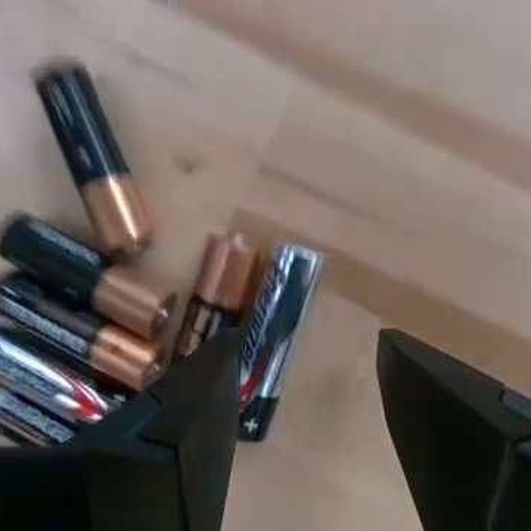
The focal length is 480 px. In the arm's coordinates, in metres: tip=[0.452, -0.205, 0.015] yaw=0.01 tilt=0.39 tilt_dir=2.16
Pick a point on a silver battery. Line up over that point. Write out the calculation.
Silver battery: pixel (273, 332)
Spot straight below the gripper: (322, 338)
Gap right in the image ≈ -0.011 m
Gap up in the image ≈ 0.003 m
Image right, in the arm's axes = (cos(yaw), sin(yaw)) = (cos(0.01), sin(0.01)) = (1.000, 0.010)
Image up, in the arm's axes = (-sin(yaw), cos(yaw)) = (-0.010, 1.000)
Move = gap right × image right + gap up × image up = -0.011 × (1.000, 0.010) + 0.003 × (-0.010, 1.000) = (-0.011, 0.003) m
Goal = tip + move = (0.452, -0.205) + (-0.011, 0.003) = (0.441, -0.202) m
Distance to move = √((-0.011)² + 0.003²) = 0.011 m
Already lined up (within 0.02 m)? 0.011 < 0.02, so yes
